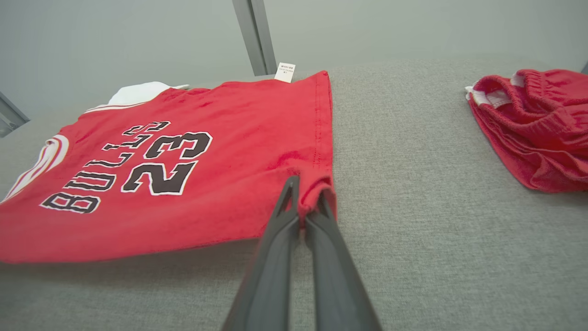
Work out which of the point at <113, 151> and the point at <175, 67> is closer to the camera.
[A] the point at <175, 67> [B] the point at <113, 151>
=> [B] the point at <113, 151>
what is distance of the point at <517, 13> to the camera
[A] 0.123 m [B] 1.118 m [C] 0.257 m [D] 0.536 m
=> [D] 0.536 m
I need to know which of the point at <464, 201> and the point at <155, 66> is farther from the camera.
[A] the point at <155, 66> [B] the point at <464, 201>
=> [A] the point at <155, 66>
